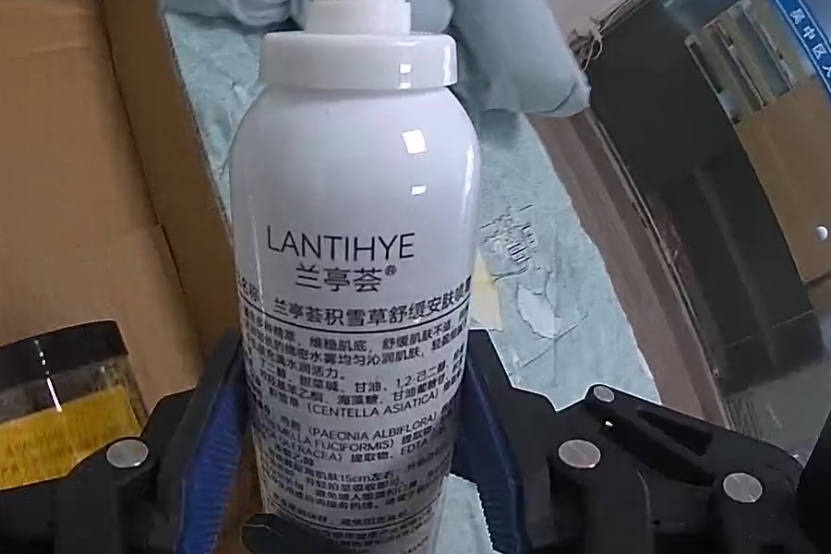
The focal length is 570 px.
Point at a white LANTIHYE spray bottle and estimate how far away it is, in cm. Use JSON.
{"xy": [357, 149], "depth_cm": 8.2}
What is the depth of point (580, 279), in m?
0.528
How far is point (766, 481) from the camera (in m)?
0.061
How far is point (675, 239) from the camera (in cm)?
210.3
